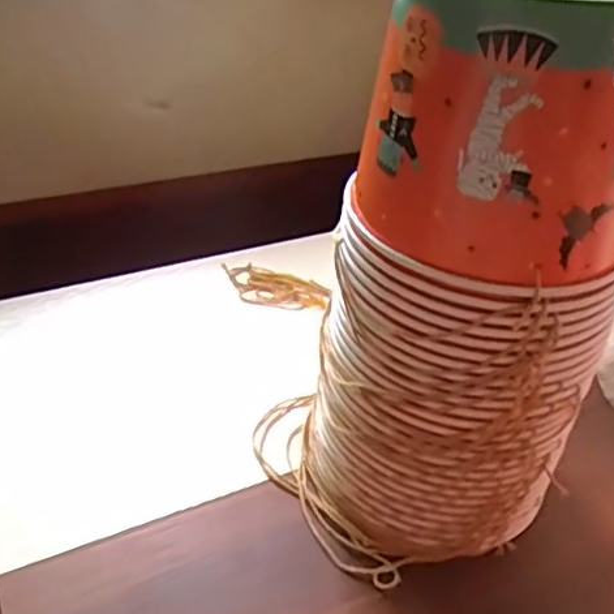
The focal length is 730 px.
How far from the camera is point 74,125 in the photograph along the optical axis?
3.819ft

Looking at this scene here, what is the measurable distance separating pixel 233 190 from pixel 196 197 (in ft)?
0.191

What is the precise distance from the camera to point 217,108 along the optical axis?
1179mm

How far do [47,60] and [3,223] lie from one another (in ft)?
0.883

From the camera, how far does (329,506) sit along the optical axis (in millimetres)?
495

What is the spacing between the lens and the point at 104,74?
3.389 feet

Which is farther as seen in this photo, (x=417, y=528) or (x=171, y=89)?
(x=171, y=89)

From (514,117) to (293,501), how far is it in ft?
0.967

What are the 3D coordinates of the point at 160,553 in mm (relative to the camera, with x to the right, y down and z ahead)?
(-90, 152, 455)

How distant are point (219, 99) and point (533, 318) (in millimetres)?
892

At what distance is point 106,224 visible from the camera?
3.156ft

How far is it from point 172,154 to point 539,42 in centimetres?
104.2

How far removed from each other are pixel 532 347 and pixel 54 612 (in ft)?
0.991

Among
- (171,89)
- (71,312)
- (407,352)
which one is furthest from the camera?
(171,89)

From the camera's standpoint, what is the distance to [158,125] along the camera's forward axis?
1197 mm

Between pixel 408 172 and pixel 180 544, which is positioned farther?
pixel 180 544

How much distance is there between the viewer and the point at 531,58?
312 mm

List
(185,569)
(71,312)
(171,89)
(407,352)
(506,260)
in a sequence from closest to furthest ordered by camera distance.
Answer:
(506,260), (407,352), (185,569), (71,312), (171,89)

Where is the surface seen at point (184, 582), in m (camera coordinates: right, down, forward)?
(-0.073, 0.163, 0.440)

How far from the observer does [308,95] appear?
119.9 centimetres

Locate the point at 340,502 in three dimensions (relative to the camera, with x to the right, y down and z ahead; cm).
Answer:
(2.2, 12.8, 48.4)

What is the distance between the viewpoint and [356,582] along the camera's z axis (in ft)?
1.485

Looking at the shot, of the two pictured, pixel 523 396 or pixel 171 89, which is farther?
pixel 171 89
